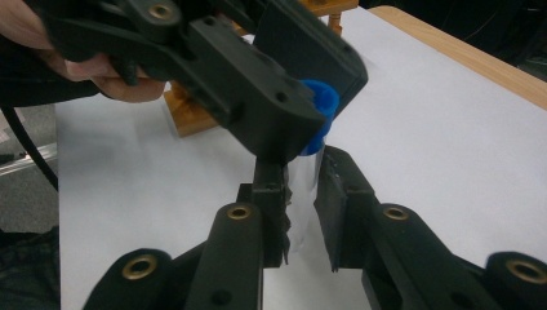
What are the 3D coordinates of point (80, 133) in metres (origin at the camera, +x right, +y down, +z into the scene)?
(-0.211, -0.023, 0.306)

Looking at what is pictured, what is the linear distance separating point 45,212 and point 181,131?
995 millimetres

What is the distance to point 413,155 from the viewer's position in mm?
278

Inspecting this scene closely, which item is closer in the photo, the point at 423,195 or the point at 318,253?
the point at 318,253

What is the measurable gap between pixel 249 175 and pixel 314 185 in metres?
0.176

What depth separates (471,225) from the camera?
228 mm

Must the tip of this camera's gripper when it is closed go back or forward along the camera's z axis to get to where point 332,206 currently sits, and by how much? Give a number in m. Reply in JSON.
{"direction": "back", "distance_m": 0.029}

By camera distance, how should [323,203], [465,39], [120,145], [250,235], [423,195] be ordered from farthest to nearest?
[465,39]
[120,145]
[423,195]
[323,203]
[250,235]

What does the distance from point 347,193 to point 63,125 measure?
353 mm

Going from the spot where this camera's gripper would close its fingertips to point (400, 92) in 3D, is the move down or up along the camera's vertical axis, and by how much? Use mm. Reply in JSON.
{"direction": "up", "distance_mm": 83}

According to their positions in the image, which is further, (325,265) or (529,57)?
(529,57)

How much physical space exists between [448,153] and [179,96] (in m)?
0.289

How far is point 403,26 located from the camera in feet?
1.648

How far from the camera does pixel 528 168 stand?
265 mm

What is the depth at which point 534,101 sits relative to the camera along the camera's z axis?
36.1cm

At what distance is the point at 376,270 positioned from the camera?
0.073m

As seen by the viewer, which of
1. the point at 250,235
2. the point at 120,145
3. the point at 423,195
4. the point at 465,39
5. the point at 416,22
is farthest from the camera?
the point at 465,39

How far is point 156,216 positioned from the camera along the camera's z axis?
238mm

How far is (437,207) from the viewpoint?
24.0cm

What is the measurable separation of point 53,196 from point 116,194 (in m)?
1.007

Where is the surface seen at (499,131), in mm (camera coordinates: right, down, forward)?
(244, -25, 299)

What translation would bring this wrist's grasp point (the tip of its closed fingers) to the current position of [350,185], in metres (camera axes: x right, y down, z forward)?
(0.013, 0.002, -0.034)

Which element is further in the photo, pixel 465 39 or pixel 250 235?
pixel 465 39

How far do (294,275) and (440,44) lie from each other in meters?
0.452

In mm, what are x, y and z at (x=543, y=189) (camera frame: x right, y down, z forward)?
(243, 31, 250)

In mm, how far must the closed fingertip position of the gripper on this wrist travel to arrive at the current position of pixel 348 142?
193

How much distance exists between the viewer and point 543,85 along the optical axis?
383 mm
